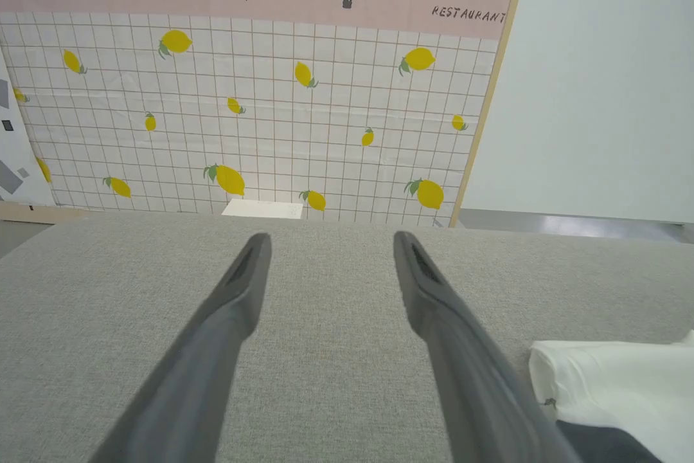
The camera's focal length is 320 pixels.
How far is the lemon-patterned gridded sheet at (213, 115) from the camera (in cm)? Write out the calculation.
Physical span ≈ 125.4 cm
Opposite edges: (20, 106), (475, 129)
Span in the image = √((475 - 20)² + (129 - 106)²) = 456 px
Depth = focal length · physical span / span in the image = 320 · 125.4 / 456 = 88.0 cm
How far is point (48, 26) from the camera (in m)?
0.750
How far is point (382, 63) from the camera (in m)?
0.778
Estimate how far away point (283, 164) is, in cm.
91.5
